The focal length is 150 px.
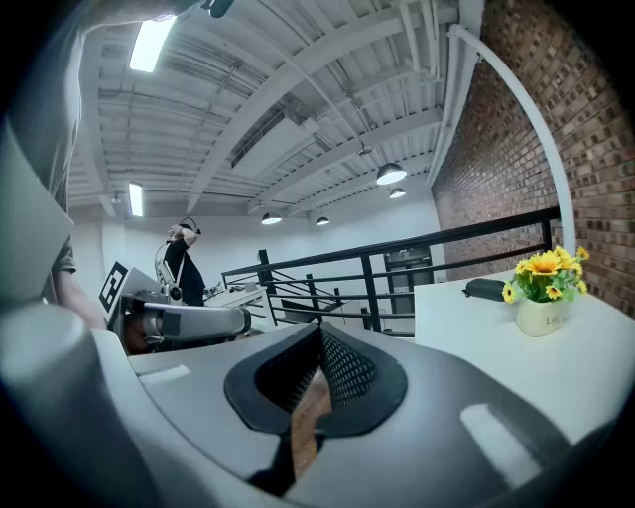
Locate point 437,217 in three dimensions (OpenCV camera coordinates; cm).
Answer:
(406.0, -103.9, 436.1)

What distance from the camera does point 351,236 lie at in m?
5.954

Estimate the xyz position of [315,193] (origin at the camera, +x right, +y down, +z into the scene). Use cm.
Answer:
(-16.2, -185.9, 499.5)

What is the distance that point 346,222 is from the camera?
5916 mm

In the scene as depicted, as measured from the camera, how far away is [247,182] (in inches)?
124.91

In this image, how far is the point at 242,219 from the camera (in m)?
4.325

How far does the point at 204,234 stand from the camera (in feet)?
11.259

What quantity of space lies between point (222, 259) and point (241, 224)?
3.965 feet

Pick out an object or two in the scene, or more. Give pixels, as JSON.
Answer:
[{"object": "case", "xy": [486, 289]}, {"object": "flowers", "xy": [545, 269]}]

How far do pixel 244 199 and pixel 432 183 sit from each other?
19.145ft

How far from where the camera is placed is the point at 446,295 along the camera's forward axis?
0.463 m

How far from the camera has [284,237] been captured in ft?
18.268

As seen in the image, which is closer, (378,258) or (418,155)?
(418,155)

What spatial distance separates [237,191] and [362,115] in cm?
330.6

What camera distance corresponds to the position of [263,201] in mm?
3969

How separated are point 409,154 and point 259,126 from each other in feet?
11.744

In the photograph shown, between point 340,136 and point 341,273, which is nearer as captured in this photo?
point 340,136

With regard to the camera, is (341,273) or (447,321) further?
(341,273)
